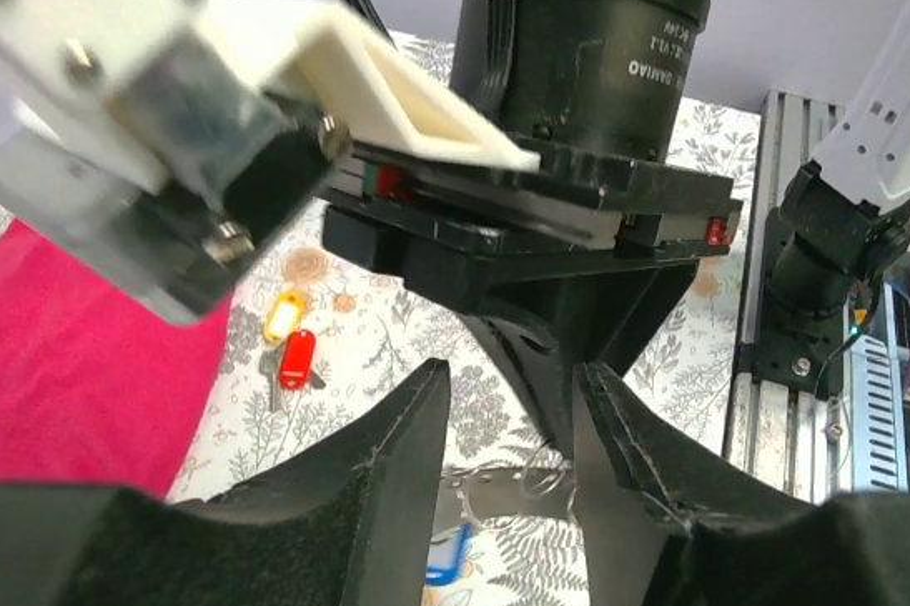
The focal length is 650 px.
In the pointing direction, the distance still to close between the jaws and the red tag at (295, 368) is 185 millimeters.
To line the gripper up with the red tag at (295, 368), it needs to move 166 millimeters to the left.
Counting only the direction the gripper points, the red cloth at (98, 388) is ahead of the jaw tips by 158 millimeters.
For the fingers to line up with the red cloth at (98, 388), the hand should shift 296 millimeters to the left.
